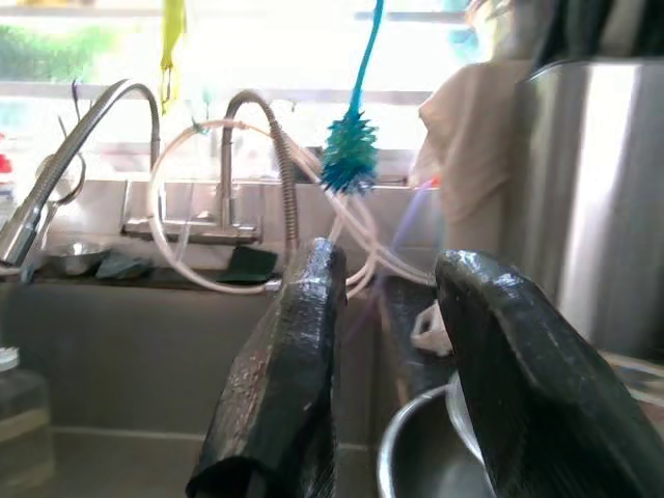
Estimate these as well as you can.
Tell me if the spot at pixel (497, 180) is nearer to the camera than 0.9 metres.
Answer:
yep
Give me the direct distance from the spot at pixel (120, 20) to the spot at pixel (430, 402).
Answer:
0.655 metres
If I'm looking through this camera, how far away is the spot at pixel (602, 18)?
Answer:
0.301 metres
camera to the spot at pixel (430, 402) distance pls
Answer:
0.213 metres
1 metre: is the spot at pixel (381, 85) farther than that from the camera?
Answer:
nope
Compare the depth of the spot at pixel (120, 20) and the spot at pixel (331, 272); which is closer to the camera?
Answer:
the spot at pixel (331, 272)
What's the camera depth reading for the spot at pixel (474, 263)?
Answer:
0.083 metres
